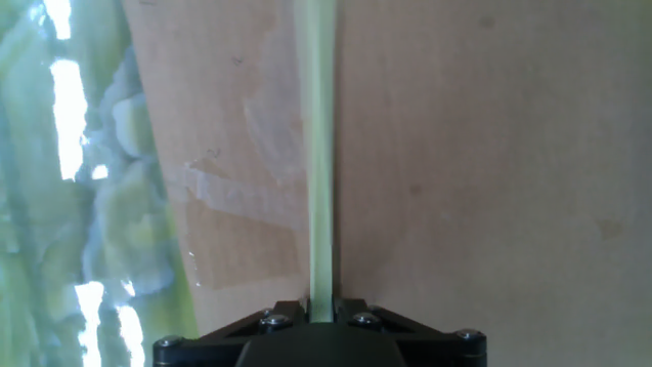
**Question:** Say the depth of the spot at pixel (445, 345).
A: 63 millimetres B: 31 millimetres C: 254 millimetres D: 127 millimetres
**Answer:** D

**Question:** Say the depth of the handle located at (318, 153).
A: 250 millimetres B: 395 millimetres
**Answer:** A

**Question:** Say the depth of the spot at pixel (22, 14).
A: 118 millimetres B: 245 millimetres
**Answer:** B

